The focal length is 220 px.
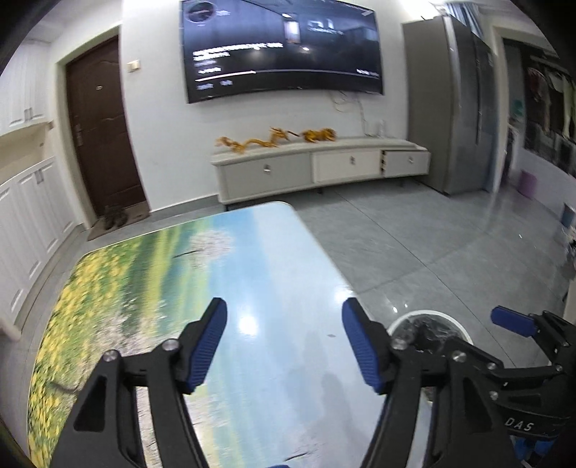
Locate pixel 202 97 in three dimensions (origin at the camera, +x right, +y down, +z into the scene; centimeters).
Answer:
(-54.2, -95.1, 114.6)

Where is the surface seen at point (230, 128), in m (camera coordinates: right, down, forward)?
(-0.390, -0.810, 1.386)

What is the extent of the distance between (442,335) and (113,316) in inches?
26.02

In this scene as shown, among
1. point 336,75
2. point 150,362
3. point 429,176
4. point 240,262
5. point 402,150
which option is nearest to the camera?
point 150,362

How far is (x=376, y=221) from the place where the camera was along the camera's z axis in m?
1.315

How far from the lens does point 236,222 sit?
455 millimetres

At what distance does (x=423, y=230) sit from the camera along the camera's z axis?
3.892 ft

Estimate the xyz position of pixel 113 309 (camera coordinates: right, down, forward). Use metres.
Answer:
(-0.281, 0.110, 0.269)

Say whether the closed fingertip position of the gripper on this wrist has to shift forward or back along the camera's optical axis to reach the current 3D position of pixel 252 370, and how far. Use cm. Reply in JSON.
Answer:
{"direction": "forward", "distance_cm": 7.0}

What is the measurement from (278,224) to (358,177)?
53.77 inches

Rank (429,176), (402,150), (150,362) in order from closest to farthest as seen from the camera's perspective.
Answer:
(150,362) → (402,150) → (429,176)

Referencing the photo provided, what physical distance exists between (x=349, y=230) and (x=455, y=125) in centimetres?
139.0

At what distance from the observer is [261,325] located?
0.248m

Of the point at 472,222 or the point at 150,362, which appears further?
the point at 472,222

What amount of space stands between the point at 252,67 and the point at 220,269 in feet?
4.745

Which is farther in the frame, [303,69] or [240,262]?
[303,69]

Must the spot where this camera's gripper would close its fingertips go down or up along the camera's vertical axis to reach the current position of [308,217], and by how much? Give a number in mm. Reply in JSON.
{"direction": "up", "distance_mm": 191}

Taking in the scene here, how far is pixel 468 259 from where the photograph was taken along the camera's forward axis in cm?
92.0

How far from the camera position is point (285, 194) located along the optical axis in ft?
5.676

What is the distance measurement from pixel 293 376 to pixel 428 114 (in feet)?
7.311

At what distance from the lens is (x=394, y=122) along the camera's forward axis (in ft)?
5.571

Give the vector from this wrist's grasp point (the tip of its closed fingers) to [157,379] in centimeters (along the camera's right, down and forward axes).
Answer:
(-4.2, 1.1, -7.7)

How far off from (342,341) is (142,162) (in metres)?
1.717

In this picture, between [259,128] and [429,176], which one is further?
[429,176]

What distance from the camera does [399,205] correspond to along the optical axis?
1486 millimetres

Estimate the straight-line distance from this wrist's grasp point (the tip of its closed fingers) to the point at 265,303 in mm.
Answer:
155

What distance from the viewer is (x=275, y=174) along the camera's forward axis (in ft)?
4.564
